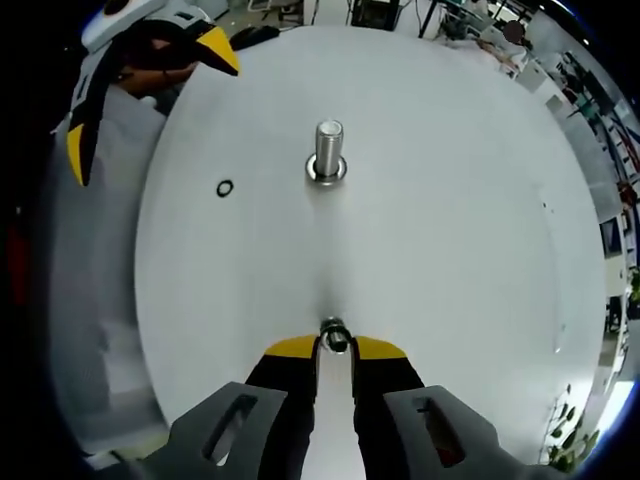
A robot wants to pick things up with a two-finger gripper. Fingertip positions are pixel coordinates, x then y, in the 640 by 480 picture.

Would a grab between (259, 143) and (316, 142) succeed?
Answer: No

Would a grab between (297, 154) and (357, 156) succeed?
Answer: Yes

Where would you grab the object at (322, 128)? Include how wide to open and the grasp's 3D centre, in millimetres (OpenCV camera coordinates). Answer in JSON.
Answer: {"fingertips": [[302, 154], [353, 157]], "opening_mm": 40, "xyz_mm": [0, -70, 155]}

